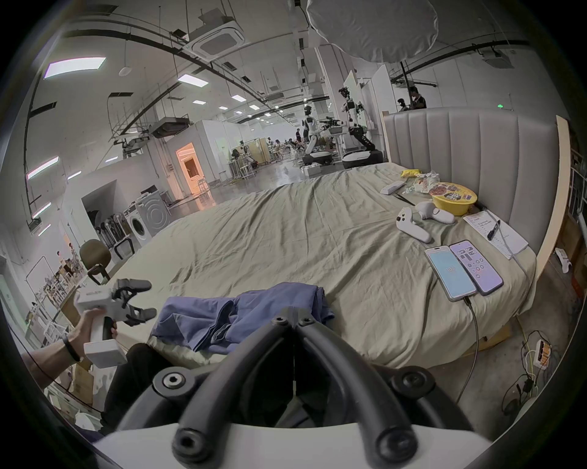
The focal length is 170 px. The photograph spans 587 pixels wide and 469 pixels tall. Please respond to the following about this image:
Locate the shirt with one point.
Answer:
(241,317)

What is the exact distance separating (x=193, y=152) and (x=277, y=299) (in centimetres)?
825.0

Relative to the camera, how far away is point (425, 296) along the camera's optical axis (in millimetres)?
247

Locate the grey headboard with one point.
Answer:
(470,159)

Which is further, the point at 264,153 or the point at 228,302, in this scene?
the point at 264,153

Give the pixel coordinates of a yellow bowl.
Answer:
(451, 196)

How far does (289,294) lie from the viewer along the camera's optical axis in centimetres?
27.6

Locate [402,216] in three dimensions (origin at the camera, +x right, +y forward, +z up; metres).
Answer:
(0.309, 0.432, 0.053)

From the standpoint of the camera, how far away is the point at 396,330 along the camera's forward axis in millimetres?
222

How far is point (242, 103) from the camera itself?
19.496 feet

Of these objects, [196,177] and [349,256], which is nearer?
[349,256]

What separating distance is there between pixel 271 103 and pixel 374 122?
523.1 centimetres

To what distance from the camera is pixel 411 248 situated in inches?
14.22

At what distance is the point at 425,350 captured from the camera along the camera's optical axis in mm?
182

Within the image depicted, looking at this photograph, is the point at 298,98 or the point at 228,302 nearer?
the point at 228,302

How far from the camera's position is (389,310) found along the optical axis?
25.8 cm

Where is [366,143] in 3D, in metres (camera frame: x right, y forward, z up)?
(1.239, 2.518, 1.552)

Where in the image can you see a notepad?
[496,235]

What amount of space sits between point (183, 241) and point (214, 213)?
323 mm

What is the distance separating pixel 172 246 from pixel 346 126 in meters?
2.948

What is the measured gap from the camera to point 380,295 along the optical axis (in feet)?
0.951
